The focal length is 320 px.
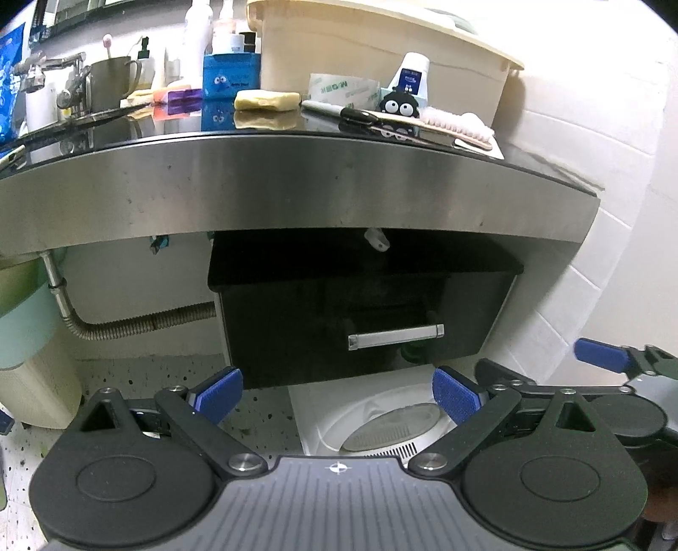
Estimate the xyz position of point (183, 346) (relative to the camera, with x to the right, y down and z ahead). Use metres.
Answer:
(-0.511, 0.165, 0.930)

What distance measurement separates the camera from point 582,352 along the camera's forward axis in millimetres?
193

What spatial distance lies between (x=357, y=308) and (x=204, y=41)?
584mm

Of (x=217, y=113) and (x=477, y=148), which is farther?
(x=217, y=113)

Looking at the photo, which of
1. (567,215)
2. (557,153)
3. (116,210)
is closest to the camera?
(116,210)

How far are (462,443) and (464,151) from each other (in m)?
0.239

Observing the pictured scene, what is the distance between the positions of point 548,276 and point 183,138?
50.0 cm

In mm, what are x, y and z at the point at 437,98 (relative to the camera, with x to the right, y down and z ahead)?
(146, -295, 388)

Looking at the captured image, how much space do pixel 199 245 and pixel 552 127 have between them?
0.795m

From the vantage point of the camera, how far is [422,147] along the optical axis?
0.217 meters

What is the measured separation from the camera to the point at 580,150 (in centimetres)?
31.9

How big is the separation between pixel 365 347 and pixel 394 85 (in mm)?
353

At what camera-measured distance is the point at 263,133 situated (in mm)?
182

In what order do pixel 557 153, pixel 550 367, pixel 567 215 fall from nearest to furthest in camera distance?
1. pixel 567 215
2. pixel 557 153
3. pixel 550 367

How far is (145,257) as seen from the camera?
0.703 m

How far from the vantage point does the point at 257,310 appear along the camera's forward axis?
14.13 inches

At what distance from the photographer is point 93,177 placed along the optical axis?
0.158 m

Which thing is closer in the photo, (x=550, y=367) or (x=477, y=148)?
(x=477, y=148)

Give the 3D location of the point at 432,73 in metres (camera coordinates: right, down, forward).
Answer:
(0.133, -0.320, 0.357)

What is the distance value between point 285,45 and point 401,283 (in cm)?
34.6

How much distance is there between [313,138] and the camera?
0.192 metres

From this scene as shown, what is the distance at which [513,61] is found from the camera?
0.328 m

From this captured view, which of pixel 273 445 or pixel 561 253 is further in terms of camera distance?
pixel 273 445
